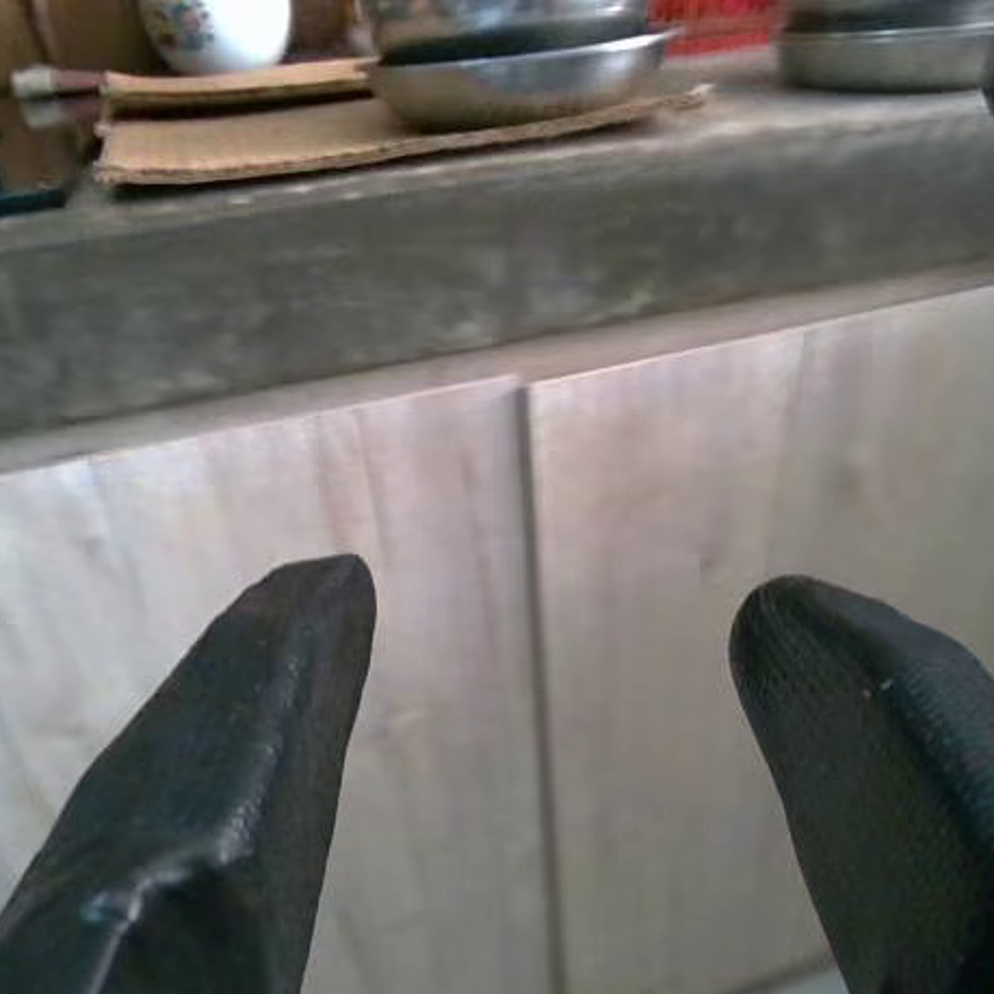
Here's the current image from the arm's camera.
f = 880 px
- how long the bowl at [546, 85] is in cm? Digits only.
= 13.3
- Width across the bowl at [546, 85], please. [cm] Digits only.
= 2.9
